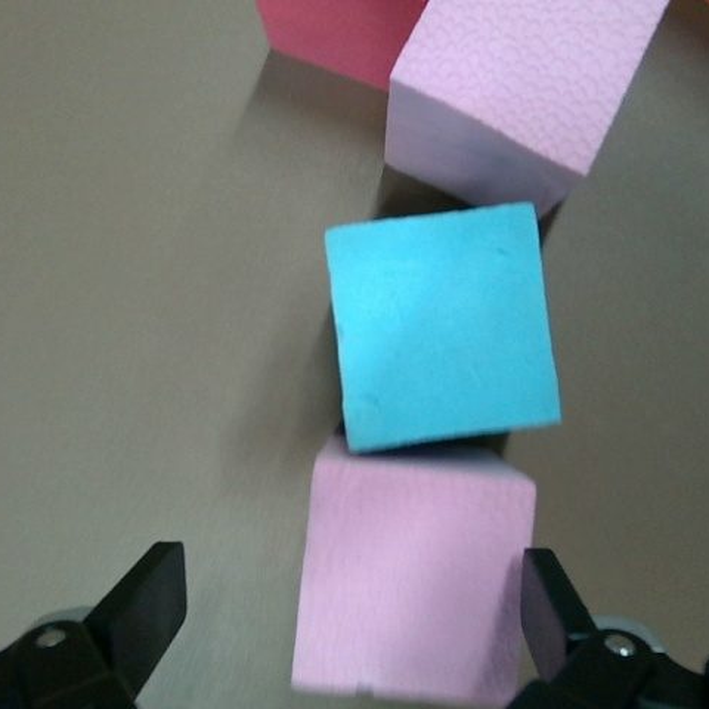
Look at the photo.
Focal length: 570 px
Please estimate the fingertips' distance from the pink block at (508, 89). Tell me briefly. Looks like 143 mm.
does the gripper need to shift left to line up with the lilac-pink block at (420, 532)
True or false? false
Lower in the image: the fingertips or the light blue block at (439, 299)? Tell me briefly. In the image, the fingertips appear lower than the light blue block at (439, 299).
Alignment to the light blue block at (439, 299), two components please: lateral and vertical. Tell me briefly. Approximately 24 mm to the right and 79 mm up.
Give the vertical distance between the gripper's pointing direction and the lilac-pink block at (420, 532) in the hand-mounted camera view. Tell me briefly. Roughly 18 mm up.
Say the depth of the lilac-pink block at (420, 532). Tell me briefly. Somewhere near 151 mm.
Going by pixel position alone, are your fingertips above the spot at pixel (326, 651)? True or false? True.
